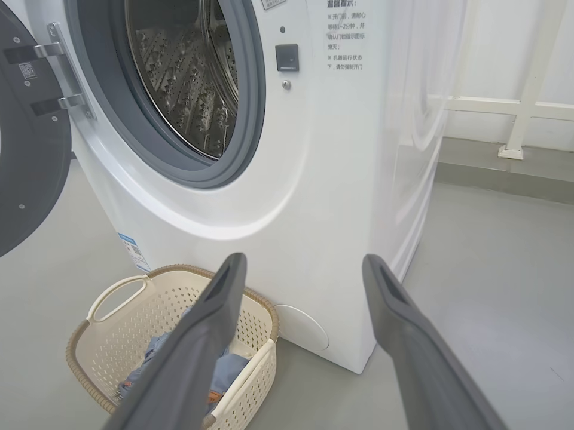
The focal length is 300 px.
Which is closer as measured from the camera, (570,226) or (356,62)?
(356,62)

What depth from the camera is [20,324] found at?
2.124 ft

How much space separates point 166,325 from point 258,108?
0.453 meters

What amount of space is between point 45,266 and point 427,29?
104.8 cm

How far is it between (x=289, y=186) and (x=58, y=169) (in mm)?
414

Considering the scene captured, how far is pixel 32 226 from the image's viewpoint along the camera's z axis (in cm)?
48.8

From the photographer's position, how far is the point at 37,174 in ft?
1.544

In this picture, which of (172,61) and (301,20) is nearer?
(301,20)

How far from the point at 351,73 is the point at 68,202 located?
1324mm

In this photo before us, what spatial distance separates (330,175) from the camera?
0.291 metres

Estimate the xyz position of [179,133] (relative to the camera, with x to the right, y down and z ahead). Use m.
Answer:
(-0.197, -0.148, 0.550)

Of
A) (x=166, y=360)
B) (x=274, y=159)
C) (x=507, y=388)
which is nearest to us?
(x=166, y=360)

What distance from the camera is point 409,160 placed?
0.364 m

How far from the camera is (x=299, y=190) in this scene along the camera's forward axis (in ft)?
1.053

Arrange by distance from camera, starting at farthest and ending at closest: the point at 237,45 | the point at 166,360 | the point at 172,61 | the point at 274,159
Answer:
1. the point at 172,61
2. the point at 274,159
3. the point at 237,45
4. the point at 166,360

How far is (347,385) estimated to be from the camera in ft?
1.515

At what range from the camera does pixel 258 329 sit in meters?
0.498

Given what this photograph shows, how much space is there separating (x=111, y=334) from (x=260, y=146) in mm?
413

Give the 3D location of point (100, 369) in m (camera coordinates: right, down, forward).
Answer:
(-0.299, 0.247, 0.450)

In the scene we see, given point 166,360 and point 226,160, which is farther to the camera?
point 226,160

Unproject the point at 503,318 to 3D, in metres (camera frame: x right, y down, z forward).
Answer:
(0.420, 0.199, 0.536)

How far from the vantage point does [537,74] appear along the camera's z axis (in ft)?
2.744

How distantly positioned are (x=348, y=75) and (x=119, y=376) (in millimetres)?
563
